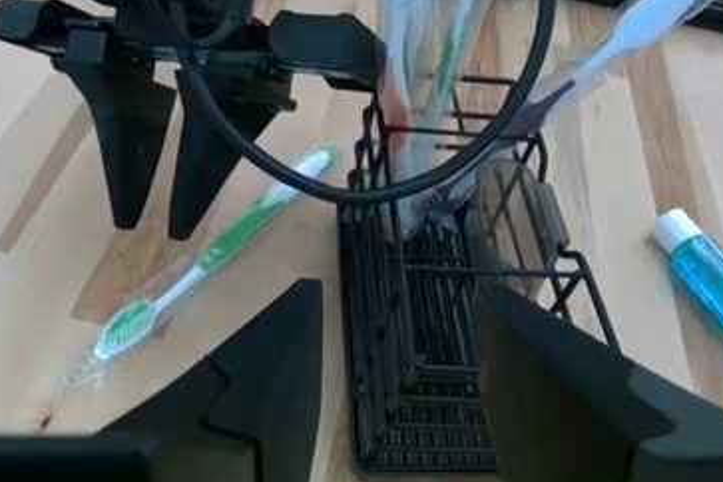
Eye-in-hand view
> Which side would I find the holder at 437,313 on relative to my fingers, left or right? Tell me briefly.
Right, as far as I can tell.
> How far forward, along the gripper's axis, is the holder at 437,313 from the tips of the jaws? Tell me briefly.
0.185 metres forward.
